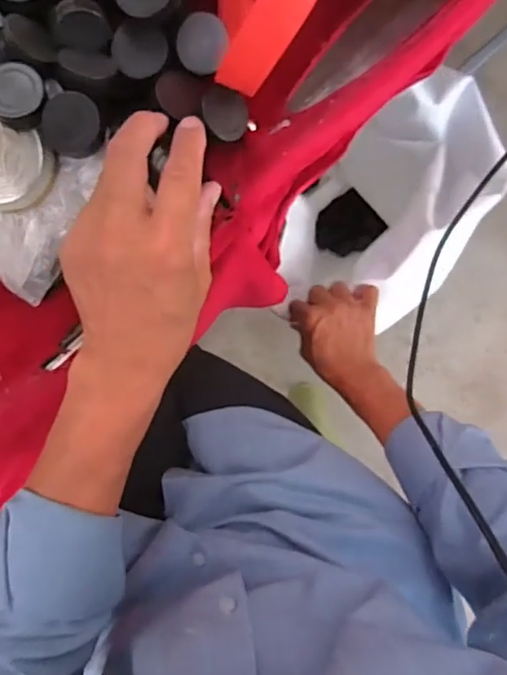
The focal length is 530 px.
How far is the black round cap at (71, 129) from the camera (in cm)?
29.6
